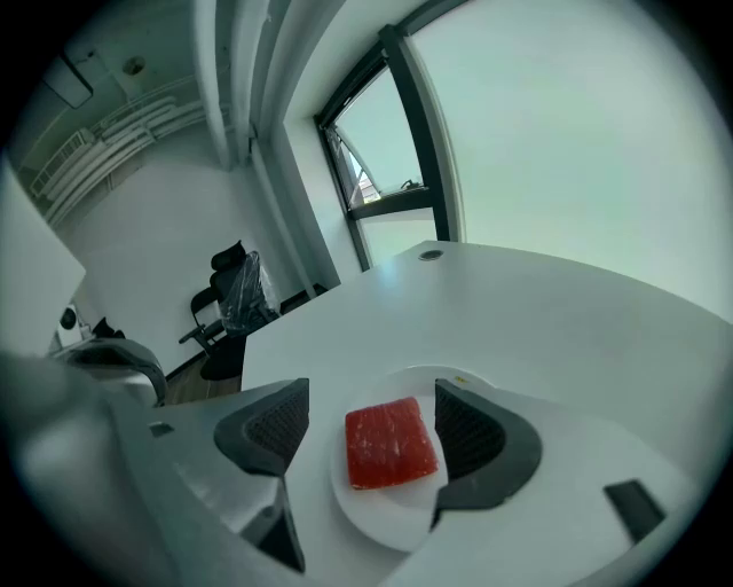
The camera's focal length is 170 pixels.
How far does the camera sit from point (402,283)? Close to 34.2 cm.
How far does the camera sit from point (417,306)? Close to 26.5 cm.
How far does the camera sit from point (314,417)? Close to 15.4 cm.
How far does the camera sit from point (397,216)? Close to 101.3 cm.
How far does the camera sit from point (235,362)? Close to 87.0 cm.
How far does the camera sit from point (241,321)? Close to 112.8 cm.
